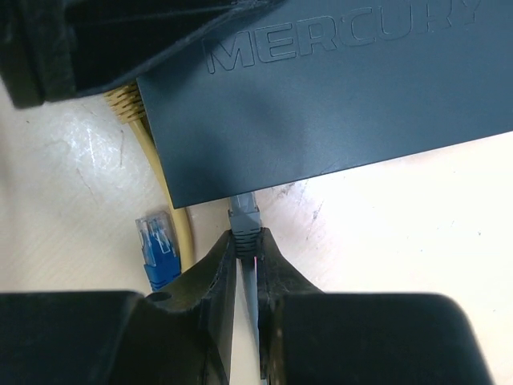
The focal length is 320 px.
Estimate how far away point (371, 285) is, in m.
0.166
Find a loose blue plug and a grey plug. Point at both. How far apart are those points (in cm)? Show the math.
Loose blue plug: pixel (157, 249), depth ≈ 14.2 cm
Grey plug: pixel (245, 218), depth ≈ 12.9 cm
Difference in the image plane ≈ 4.3 cm
Depth difference = 14.2 − 12.9 = 1.3 cm
Distance = √(difference in the image plane² + depth difference²) = √(4.3² + 1.3²) = 4.5 cm
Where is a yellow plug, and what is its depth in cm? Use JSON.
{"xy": [125, 100], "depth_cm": 11.0}
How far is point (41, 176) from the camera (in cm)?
13.4
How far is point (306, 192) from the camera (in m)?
0.149
